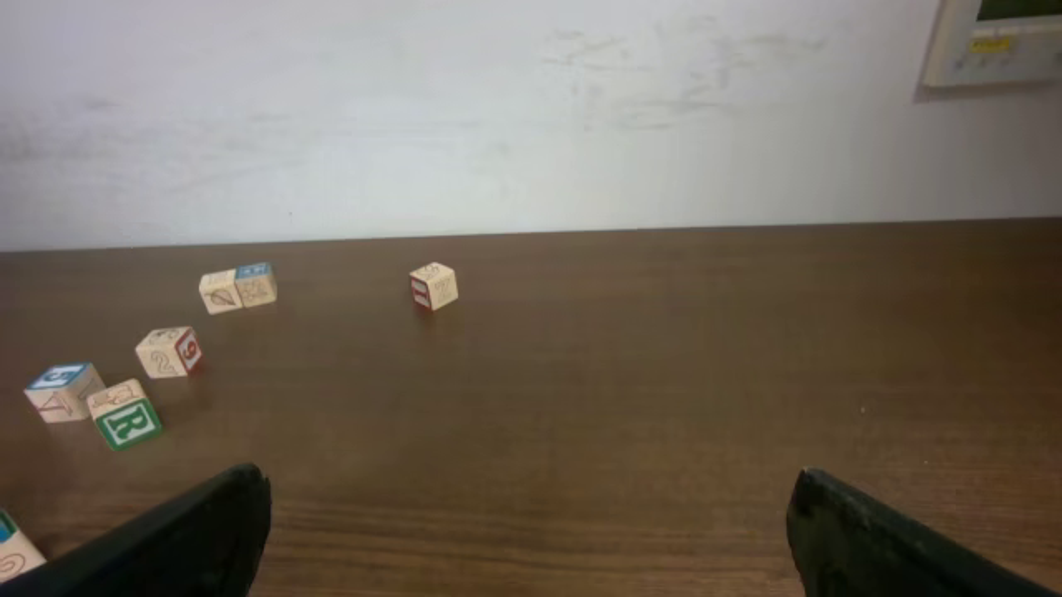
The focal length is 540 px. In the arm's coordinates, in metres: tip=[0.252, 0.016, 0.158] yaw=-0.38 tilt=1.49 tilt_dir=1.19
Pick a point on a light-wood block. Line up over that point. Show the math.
Light-wood block: pixel (57, 392)
Spot straight below the gripper: below the image
Offset right in the image ≈ -0.343 m
Offset up in the image ≈ 0.228 m
Image right, in the arm's axes = (cos(yaw), sin(yaw)) = (cos(-0.38), sin(-0.38)) = (0.929, -0.371)
Image up, in the arm's axes = (-sin(yaw), cos(yaw)) = (0.371, 0.929)
Move = offset right × image right + offset up × image up = -0.343 × (0.929, -0.371) + 0.228 × (0.371, 0.929) = (-0.234, 0.339) m
Target = tip + move = (0.252, 0.016) + (-0.234, 0.339) = (0.018, 0.355) m
Length of the move = √((-0.234)² + 0.339²) = 0.412 m
Lined up to begin with (within 0.02 m)? 0.412 ≥ 0.02, so no
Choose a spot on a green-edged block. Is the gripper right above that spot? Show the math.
Green-edged block: pixel (130, 425)
Spot straight below the gripper: below the image
Offset right in the image ≈ -0.280 m
Offset up in the image ≈ 0.205 m
Image right, in the arm's axes = (cos(yaw), sin(yaw)) = (cos(-0.38), sin(-0.38)) = (0.929, -0.371)
Image up, in the arm's axes = (-sin(yaw), cos(yaw)) = (0.371, 0.929)
Move = offset right × image right + offset up × image up = -0.280 × (0.929, -0.371) + 0.205 × (0.371, 0.929) = (-0.184, 0.294) m
Target = tip + move = (0.252, 0.016) + (-0.184, 0.294) = (0.068, 0.310) m
Length of the move = √((-0.184)² + 0.294²) = 0.347 m
Lined up (within 0.02 m)? 0.347 ≥ 0.02, so no
